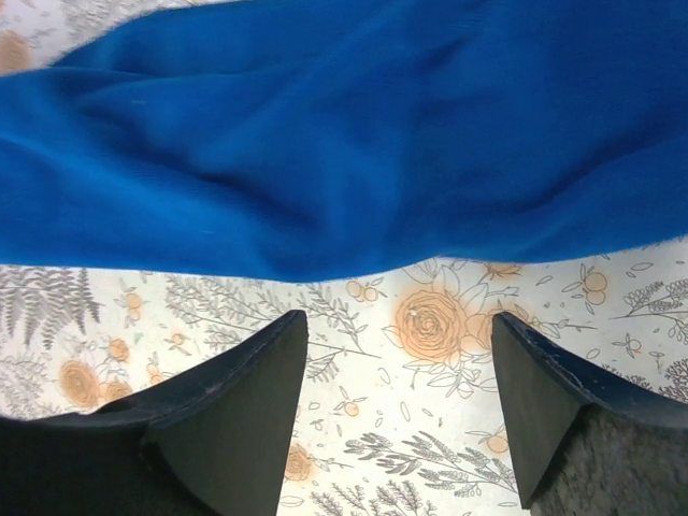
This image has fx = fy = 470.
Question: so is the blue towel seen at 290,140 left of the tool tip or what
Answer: Yes

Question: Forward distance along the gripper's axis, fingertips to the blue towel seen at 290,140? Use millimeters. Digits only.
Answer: 123

